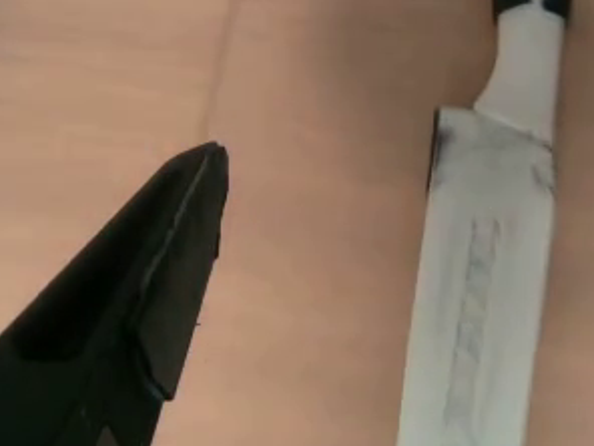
The spot at pixel (566, 258) and the spot at pixel (308, 51): which one is nearer to the camera?
Answer: spot at pixel (566, 258)
Please report the distance between the lens and the spot at pixel (283, 135). Report lengths in centimetres. Round it. Digits only.
Answer: 25
How far back from the lens is the spot at pixel (420, 137) (centimetres)? Round it. Digits only.
Answer: 24
Guess how far the spot at pixel (289, 69) is from the lens. Report lengths in centimetres. Round it. Digits only.
Answer: 25
